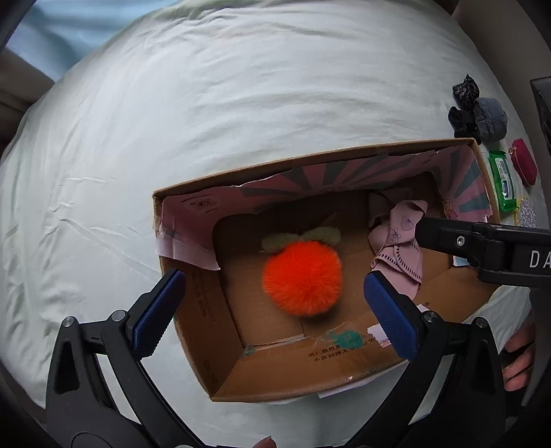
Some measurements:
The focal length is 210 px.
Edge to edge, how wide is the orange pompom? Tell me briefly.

68 mm wide.

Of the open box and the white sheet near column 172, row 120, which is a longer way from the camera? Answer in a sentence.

The white sheet lies farther out.

